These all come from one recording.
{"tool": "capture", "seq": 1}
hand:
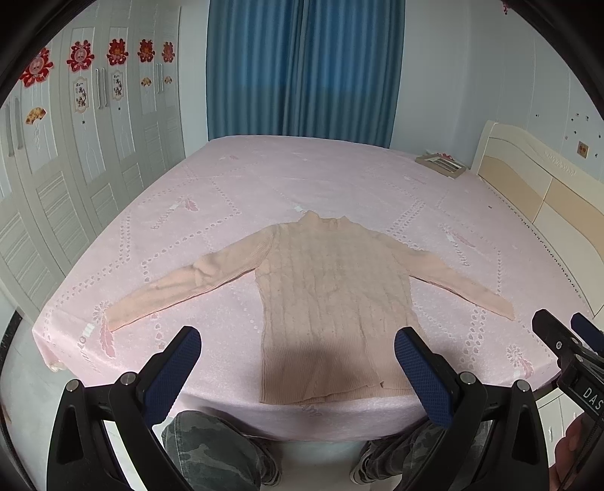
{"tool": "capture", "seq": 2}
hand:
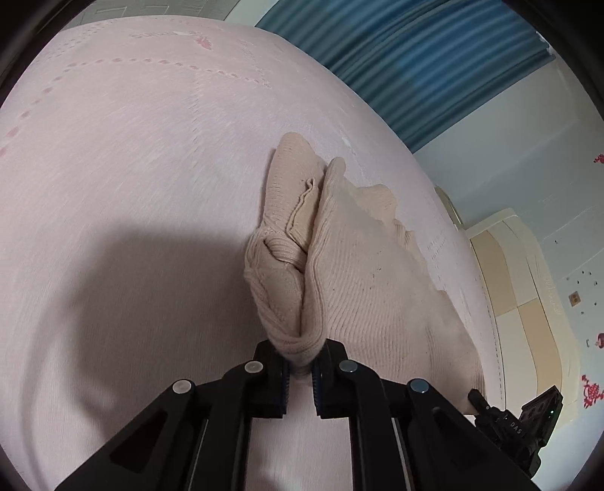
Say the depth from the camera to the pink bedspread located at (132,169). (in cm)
roughly 12.0 cm
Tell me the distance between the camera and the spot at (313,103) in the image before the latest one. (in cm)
roughly 183.3 cm
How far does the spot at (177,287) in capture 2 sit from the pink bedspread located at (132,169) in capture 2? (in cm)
roughly 9.0 cm
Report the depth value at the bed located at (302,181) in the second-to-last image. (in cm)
roughly 93.6 cm
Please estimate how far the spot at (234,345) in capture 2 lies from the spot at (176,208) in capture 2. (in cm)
roughly 9.3 cm
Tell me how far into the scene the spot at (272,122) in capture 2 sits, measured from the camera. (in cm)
roughly 27.0 cm
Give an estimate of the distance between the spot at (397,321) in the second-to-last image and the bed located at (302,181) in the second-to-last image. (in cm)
roughly 69.9 cm
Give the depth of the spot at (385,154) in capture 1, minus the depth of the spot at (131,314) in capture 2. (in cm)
136.3 cm
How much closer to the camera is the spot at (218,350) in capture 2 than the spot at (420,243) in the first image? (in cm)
55.6 cm
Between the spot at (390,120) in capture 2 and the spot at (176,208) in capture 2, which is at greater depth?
the spot at (390,120) in capture 2
